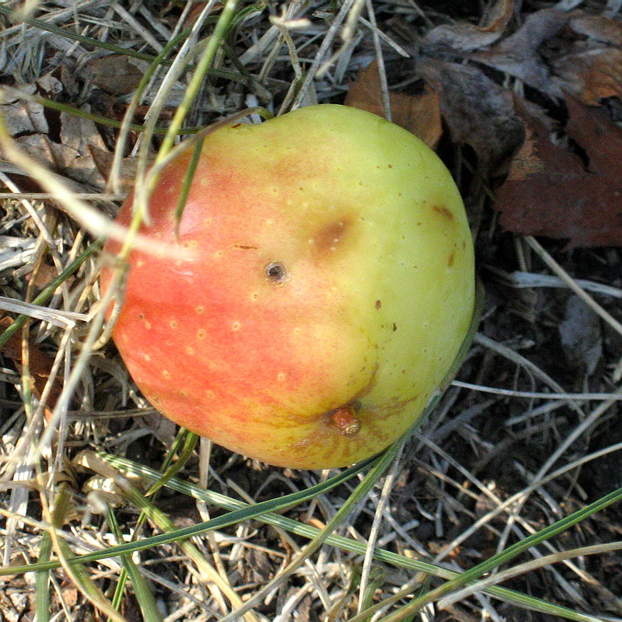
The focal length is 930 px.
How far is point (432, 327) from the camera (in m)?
0.16
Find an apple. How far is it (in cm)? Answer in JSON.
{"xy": [301, 288], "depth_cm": 15.2}
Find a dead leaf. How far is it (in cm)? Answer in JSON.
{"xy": [477, 113], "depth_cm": 20.7}
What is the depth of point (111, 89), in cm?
19.9
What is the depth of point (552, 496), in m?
0.21
